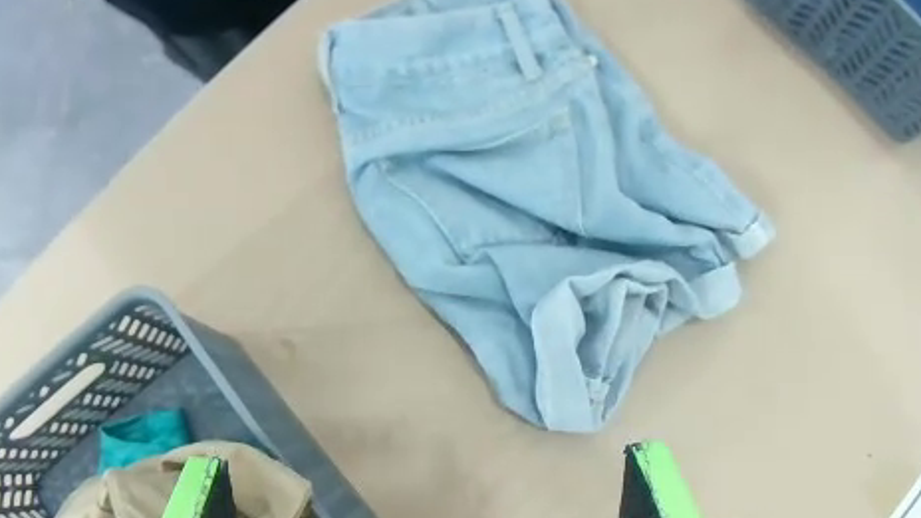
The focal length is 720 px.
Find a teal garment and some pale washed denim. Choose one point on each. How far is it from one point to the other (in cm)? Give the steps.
Teal garment: pixel (128, 441), depth ≈ 45.8 cm
Pale washed denim: pixel (521, 183), depth ≈ 44.0 cm
Gap in the image plane ≈ 31.4 cm
Depth gap = 45.8 - 44.0 = 1.8 cm
Distance = √(gap in the image plane² + depth gap²) = √(31.4² + 1.8²) = 31.5 cm
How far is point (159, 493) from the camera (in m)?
0.32
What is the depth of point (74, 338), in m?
0.36
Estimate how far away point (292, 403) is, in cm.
47.1
